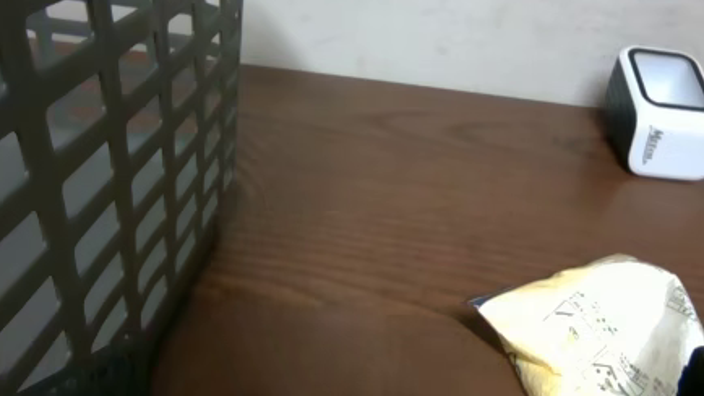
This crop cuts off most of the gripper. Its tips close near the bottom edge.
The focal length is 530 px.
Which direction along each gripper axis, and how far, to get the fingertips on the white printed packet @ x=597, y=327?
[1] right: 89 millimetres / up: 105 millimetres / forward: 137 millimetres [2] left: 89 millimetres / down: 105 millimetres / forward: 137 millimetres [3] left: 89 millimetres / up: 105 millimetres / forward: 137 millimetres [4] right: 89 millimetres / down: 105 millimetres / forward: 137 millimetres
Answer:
[4] right: 89 millimetres / down: 105 millimetres / forward: 137 millimetres
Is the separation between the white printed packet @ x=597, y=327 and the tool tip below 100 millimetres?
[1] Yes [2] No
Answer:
[2] No
